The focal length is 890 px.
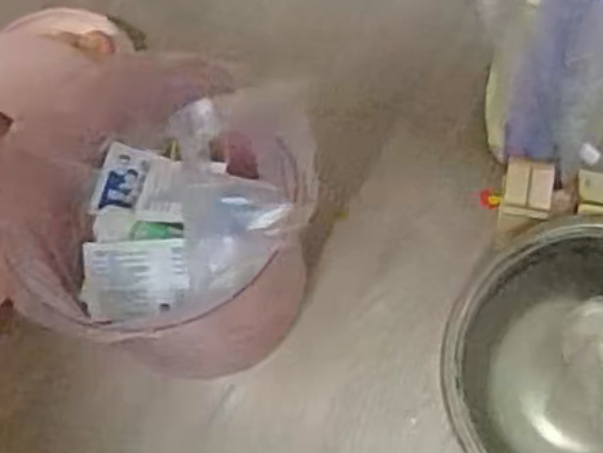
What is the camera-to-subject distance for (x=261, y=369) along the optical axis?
2.032 feet

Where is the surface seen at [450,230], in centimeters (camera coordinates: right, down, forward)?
(10.8, 0.3, 64.4)

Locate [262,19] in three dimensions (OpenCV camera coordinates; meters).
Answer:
(-0.029, -0.160, 0.706)

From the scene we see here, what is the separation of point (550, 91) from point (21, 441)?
0.434 metres

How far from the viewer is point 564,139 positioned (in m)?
0.626

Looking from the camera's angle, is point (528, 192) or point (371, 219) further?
point (371, 219)

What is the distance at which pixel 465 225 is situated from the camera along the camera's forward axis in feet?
2.113

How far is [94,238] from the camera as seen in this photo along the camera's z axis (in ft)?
1.900

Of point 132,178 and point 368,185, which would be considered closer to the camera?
point 132,178

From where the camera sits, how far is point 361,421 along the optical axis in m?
0.602

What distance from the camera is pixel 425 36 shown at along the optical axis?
693 millimetres

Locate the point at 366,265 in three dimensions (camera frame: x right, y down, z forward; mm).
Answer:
(46, 28, 640)

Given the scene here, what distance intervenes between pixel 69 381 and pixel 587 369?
345mm

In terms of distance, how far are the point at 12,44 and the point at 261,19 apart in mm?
180

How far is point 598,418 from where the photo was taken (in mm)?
557

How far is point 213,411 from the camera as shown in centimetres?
61.6

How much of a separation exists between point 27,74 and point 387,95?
255 mm

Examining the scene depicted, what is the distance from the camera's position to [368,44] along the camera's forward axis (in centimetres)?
69.5

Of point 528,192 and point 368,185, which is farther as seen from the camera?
point 368,185

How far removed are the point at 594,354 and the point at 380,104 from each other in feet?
0.819

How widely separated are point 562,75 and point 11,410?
1.440 feet
